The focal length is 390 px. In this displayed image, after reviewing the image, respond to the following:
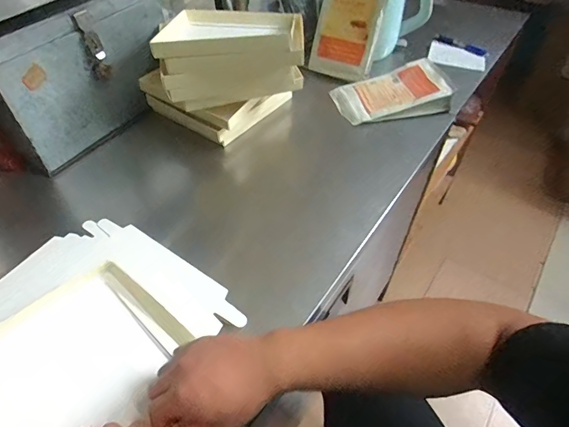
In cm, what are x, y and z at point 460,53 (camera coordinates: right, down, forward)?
(42.8, -39.1, 98.7)

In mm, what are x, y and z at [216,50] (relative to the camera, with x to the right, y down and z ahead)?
(-110, -261, 619)

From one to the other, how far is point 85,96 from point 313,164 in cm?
46.9

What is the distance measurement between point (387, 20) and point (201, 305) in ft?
2.560

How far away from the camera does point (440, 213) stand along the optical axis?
5.547ft

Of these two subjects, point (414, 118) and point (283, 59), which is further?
point (414, 118)

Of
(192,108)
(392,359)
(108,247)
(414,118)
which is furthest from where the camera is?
(414,118)

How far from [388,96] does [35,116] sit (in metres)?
0.675

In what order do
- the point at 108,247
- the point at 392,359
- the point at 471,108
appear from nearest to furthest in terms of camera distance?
the point at 392,359, the point at 108,247, the point at 471,108

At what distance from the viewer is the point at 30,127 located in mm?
633

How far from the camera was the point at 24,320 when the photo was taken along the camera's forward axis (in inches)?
18.26

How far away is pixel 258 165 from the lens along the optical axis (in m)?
0.881

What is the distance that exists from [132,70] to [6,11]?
0.236 m

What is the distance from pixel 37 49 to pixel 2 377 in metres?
0.483

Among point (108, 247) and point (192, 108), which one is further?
point (192, 108)

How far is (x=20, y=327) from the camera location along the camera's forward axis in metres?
0.457

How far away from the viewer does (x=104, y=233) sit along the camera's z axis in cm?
59.1

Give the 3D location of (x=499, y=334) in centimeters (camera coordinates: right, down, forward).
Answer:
(20.4, 11.5, 38.8)

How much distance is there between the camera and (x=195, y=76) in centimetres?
65.0

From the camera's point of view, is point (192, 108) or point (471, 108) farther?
point (471, 108)

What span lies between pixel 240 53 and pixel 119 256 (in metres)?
0.370

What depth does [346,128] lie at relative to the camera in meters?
0.810

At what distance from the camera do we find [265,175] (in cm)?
89.0
